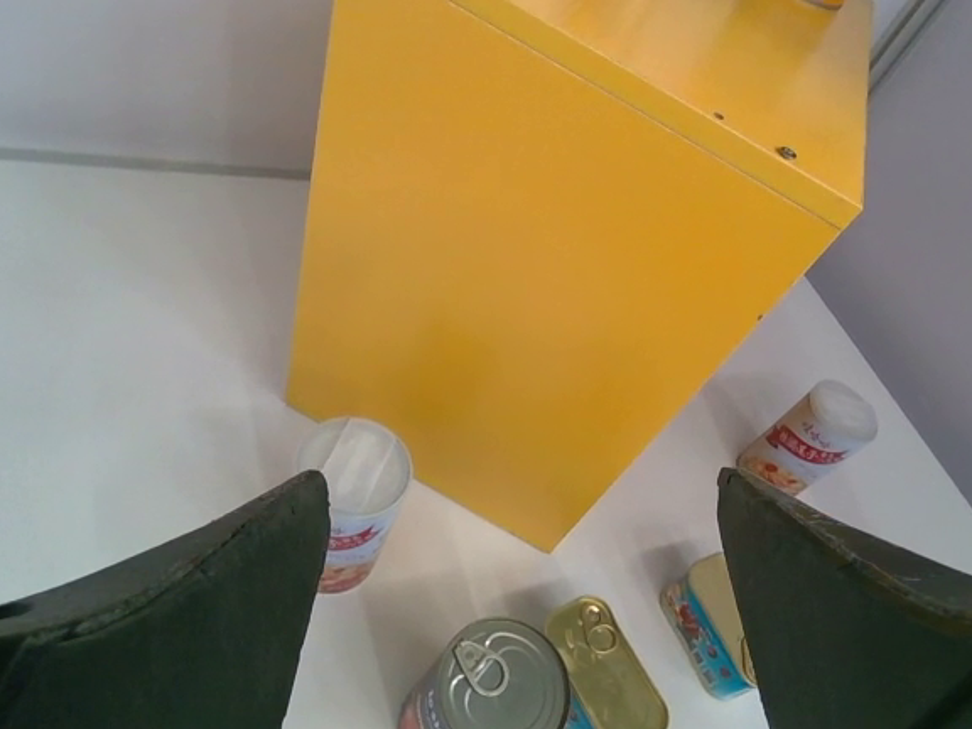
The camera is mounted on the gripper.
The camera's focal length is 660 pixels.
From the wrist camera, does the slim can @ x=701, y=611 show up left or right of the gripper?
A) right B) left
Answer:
A) right
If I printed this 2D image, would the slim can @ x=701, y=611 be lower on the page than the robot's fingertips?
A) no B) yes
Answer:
B) yes
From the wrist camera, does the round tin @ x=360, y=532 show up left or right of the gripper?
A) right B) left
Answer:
B) left
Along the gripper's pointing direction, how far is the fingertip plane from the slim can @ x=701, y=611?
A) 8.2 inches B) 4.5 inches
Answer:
B) 4.5 inches
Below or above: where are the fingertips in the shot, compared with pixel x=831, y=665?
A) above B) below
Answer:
A) above
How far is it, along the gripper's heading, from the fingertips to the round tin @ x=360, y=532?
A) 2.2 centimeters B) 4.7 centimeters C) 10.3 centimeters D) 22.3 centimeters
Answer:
C) 10.3 centimeters
